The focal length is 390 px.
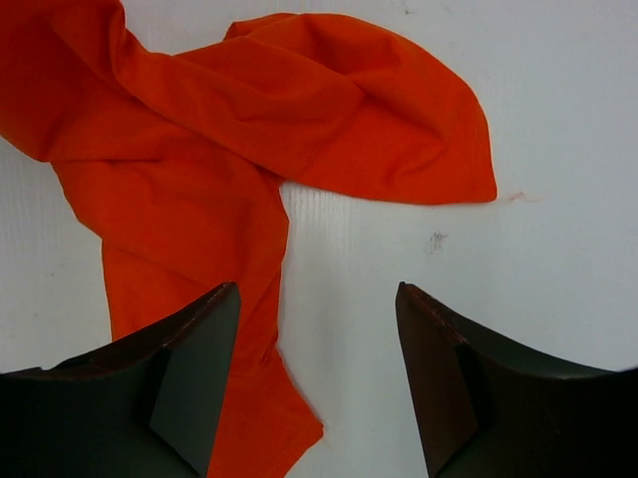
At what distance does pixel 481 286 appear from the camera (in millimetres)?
341

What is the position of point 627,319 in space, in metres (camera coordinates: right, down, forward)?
(0.285, 0.075, 0.355)

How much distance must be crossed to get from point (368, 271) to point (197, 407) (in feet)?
0.796

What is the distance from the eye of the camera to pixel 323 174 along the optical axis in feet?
1.037

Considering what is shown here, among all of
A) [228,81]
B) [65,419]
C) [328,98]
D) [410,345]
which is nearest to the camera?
[65,419]

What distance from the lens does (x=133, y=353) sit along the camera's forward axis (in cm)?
8.1

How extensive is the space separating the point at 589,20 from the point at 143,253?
0.423 meters

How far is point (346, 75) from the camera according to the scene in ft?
0.969

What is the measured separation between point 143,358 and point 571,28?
419 millimetres

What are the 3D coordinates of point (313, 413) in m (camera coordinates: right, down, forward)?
(-0.002, 0.150, 0.333)

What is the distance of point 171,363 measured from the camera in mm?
85

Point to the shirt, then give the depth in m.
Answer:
[250, 119], 0.281 m

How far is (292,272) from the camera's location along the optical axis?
326 millimetres

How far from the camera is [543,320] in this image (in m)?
0.348

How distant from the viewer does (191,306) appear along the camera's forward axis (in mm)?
116

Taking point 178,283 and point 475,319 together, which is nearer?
point 178,283

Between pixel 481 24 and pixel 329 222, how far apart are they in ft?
0.699

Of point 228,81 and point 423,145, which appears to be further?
point 423,145
